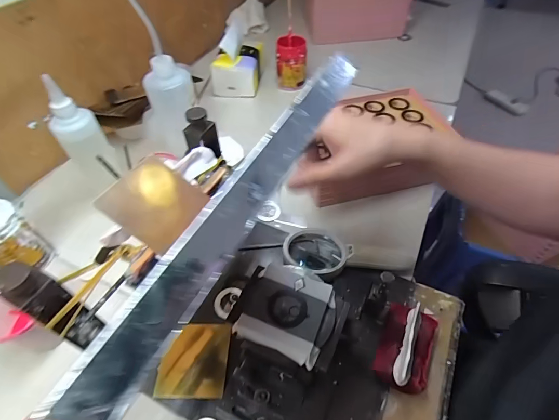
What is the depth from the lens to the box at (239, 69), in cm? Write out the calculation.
Opposite edges: (243, 44), (243, 97)
True span across the line of sight ≈ 11.2 cm
Span in pixels = 97 - 44 = 53 px
Focal length ≈ 320 px
Distance from the camera = focal length * true span / span in pixels = 320 * 11.2 / 53 = 67.6 cm
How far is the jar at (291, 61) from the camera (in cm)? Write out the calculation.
Opposite edges: (291, 33), (291, 89)
True span across the line of sight ≈ 12.0 cm
Span in pixels = 89 - 33 = 56 px
Distance from the camera = focal length * true span / span in pixels = 320 * 12.0 / 56 = 68.6 cm
